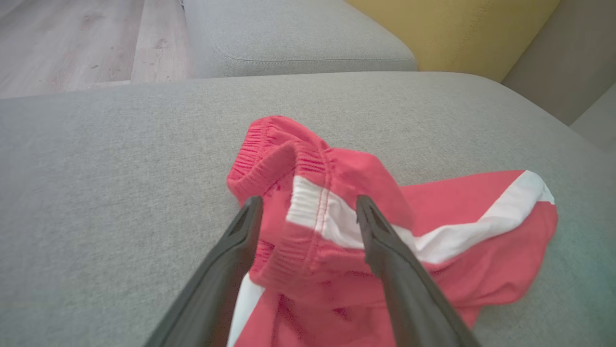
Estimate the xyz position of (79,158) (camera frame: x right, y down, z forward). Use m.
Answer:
(-0.195, -0.022, 0.191)

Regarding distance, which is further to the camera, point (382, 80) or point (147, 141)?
point (382, 80)

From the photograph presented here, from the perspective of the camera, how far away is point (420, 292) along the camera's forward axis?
0.062 metres

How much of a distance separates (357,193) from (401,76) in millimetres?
391

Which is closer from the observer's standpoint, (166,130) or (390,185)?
(390,185)

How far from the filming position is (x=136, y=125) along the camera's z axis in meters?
0.229

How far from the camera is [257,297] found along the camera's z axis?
0.470 feet

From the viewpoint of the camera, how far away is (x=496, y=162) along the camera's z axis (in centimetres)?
27.8

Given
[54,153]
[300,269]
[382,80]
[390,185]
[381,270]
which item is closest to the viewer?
[381,270]

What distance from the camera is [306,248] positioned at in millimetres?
101

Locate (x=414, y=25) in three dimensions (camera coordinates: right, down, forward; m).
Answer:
(0.313, -0.466, 0.677)

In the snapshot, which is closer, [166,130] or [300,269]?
[300,269]

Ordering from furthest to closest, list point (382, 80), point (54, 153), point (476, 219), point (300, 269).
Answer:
point (382, 80) → point (54, 153) → point (476, 219) → point (300, 269)

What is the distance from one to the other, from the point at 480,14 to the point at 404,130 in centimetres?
52.2

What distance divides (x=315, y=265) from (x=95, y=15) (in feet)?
6.722

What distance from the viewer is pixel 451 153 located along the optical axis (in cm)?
27.0

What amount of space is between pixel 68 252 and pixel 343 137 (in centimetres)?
24.2

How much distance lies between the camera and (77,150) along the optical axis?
0.645 feet

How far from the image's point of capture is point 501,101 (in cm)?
42.2

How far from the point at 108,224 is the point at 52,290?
0.154 ft

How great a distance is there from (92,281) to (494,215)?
277 mm

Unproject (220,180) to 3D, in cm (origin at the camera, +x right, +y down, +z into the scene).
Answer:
(-7.3, -0.3, 19.6)

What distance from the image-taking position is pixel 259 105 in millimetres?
278
